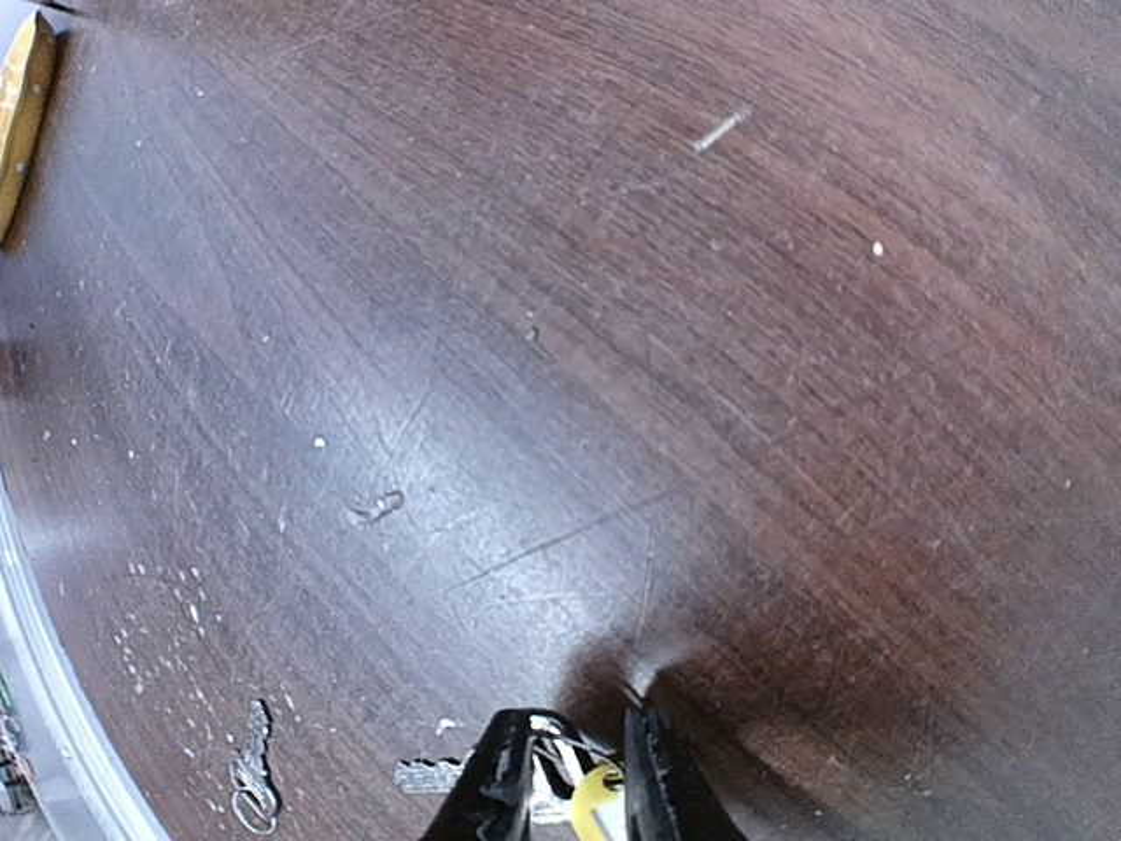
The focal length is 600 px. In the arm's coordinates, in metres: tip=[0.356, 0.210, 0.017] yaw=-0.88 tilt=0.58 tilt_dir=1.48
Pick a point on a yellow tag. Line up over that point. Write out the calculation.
Yellow tag: pixel (598, 798)
Going straight down, the gripper lands at: (593, 717)
Offset right in the image ≈ 0.004 m
Offset up in the image ≈ -0.012 m
Image right, in the arm's axes = (cos(yaw), sin(yaw)) = (cos(-0.88), sin(-0.88)) = (0.637, -0.771)
Image up, in the arm's axes = (-sin(yaw), cos(yaw)) = (0.771, 0.637)
Move = offset right × image right + offset up × image up = 0.004 × (0.637, -0.771) + (-0.012) × (0.771, 0.637) = (-0.007, -0.011) m
Goal = tip + move = (0.356, 0.210) + (-0.007, -0.011) = (0.349, 0.199) m
Length of the move = √((-0.007)² + (-0.011)²) = 0.013 m
Lined up before moving (within 0.02 m)? 0.013 < 0.02, so yes
